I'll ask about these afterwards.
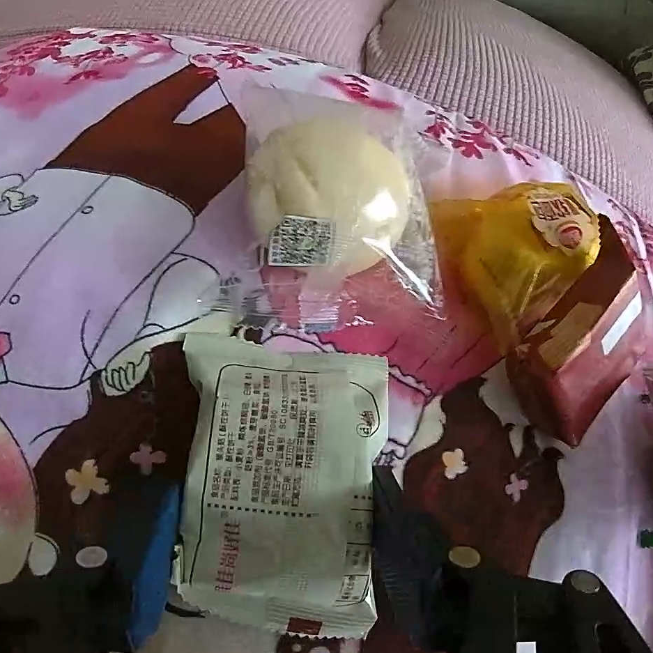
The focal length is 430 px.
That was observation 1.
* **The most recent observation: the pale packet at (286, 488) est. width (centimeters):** 5
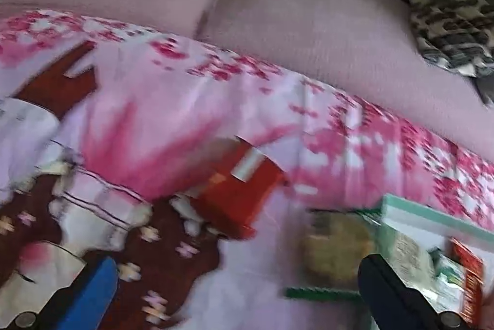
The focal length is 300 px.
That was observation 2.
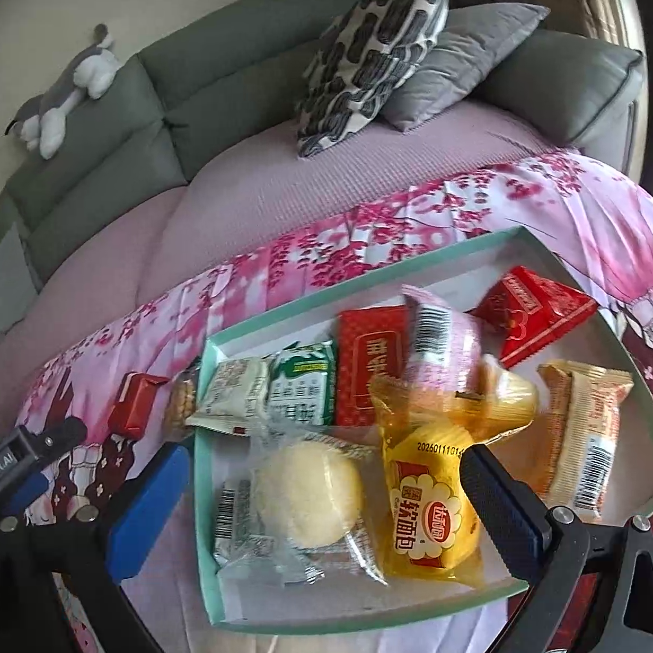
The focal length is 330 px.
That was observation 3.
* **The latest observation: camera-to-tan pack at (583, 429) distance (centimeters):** 12
